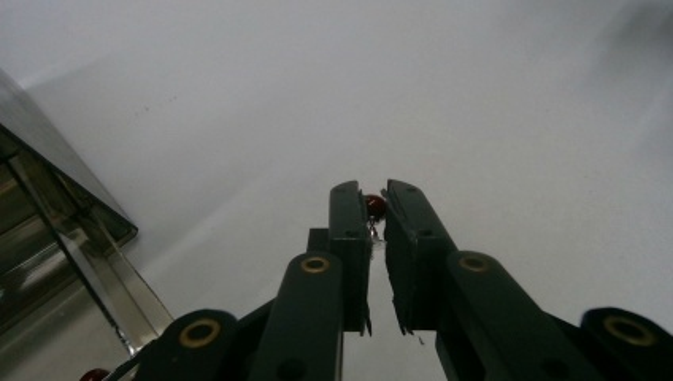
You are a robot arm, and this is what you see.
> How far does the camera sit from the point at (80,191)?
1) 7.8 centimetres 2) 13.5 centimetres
2
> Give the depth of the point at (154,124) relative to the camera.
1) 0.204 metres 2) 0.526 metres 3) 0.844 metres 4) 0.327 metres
1
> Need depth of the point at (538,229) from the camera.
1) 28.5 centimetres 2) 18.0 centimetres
2
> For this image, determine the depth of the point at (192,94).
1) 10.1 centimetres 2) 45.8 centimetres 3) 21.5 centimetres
3
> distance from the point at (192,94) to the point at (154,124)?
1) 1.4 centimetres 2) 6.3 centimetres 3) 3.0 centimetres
3
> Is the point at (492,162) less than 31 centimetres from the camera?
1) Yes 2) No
1
